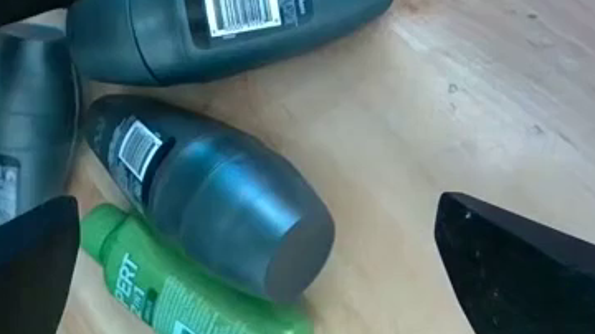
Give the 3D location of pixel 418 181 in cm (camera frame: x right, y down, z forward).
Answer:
(3.7, 0.4, 17.7)

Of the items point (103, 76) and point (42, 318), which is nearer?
point (42, 318)

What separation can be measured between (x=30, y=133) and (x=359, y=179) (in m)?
0.13

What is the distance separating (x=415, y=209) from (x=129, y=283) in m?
0.10

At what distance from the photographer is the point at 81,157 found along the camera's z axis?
23.5cm

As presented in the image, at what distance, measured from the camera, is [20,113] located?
0.20 meters

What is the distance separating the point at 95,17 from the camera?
6.80 inches

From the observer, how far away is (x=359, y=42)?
0.18 metres

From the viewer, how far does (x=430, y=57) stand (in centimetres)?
17.3

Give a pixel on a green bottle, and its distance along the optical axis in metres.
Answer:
[197, 318], 0.183 metres

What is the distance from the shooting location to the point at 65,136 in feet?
0.71

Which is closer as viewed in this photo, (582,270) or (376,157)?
(582,270)

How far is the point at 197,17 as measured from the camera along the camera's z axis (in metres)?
0.16

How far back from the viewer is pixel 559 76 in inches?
6.29

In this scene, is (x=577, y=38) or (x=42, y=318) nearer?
(x=42, y=318)

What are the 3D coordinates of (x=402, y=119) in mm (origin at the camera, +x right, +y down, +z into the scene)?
(33, -15, 178)

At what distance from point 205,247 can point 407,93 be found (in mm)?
80

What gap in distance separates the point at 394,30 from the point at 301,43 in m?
0.03
